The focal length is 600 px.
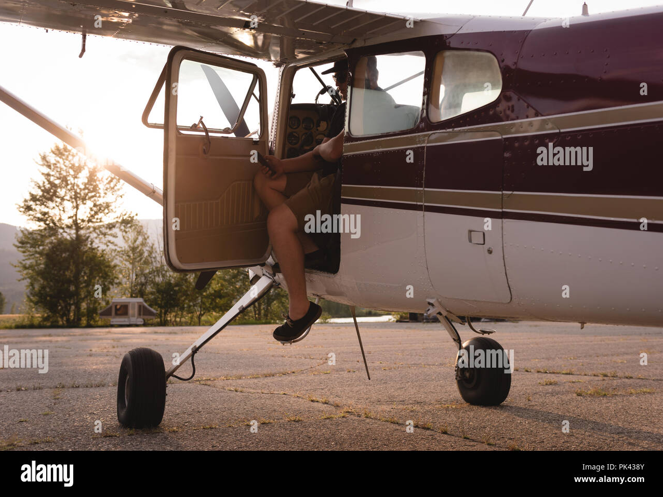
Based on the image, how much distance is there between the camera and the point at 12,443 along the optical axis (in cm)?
420

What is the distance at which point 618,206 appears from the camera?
2849 mm

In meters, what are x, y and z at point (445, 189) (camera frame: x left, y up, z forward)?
(-0.65, 0.34, 3.46)

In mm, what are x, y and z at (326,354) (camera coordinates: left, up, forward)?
(89, -1911, 10820)

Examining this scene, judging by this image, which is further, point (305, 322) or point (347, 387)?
point (347, 387)

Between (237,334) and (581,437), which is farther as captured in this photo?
(237,334)

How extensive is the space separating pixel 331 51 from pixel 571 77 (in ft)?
7.20

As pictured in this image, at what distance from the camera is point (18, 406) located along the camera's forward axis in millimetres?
5669

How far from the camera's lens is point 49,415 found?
17.1 ft

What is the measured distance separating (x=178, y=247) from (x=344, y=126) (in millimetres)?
1494

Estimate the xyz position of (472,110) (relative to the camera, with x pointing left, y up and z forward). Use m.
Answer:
(-0.80, 0.78, 3.42)

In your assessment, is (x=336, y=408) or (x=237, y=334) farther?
(x=237, y=334)

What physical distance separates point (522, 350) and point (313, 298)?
788 centimetres

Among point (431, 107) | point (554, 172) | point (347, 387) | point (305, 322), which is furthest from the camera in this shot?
point (347, 387)

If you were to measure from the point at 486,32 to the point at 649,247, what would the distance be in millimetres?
1542

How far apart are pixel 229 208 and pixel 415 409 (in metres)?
2.54

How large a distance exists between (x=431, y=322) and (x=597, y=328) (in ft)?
23.0

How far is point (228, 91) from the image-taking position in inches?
198

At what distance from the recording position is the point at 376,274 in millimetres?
3994

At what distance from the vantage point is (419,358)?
10193 millimetres

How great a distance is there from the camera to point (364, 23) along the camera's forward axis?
4.03m

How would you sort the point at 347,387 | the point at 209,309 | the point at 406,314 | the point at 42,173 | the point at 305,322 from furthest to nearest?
the point at 209,309 > the point at 42,173 > the point at 406,314 > the point at 347,387 > the point at 305,322

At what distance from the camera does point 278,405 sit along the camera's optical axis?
5696mm
